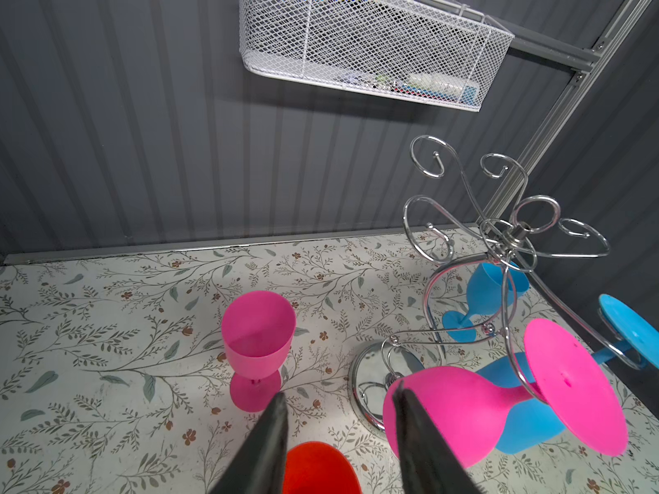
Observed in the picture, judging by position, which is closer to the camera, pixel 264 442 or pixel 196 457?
pixel 264 442

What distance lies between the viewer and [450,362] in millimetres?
521

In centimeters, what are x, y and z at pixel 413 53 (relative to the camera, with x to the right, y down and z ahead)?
(12.5, -26.9, 40.7)

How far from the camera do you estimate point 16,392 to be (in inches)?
14.78

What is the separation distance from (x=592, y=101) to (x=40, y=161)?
3.644 feet

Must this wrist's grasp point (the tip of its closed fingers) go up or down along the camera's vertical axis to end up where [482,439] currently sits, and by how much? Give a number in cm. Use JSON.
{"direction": "down", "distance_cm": 8.8}

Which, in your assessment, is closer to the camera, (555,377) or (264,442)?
(264,442)

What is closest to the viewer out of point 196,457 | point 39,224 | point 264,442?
point 264,442

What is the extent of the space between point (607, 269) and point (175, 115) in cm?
95.7

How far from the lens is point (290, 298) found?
0.553 metres

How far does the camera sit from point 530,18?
520 millimetres

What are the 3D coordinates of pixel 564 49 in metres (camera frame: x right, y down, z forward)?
(0.501, -0.394, 0.567)

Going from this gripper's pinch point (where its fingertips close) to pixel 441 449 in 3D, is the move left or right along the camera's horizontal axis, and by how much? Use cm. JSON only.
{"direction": "right", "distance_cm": 2.4}

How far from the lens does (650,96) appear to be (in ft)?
1.780

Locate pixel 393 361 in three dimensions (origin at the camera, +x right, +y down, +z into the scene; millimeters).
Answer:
(115, 189, 486)

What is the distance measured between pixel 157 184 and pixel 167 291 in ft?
0.608

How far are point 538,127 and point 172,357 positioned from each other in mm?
970

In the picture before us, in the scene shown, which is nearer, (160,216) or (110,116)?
(110,116)

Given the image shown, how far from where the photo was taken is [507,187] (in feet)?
2.721

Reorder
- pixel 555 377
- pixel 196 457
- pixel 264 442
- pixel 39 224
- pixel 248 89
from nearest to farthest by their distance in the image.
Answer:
pixel 264 442, pixel 555 377, pixel 196 457, pixel 248 89, pixel 39 224

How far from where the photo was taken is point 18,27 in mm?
350

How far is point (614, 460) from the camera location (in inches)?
17.63

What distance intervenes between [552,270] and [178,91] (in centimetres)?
95.0

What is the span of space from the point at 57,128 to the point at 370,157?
533mm

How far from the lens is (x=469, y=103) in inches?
18.53

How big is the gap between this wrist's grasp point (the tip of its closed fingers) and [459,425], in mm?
175

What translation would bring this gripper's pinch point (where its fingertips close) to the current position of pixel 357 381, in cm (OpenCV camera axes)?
(4.3, 15.3, 35.5)
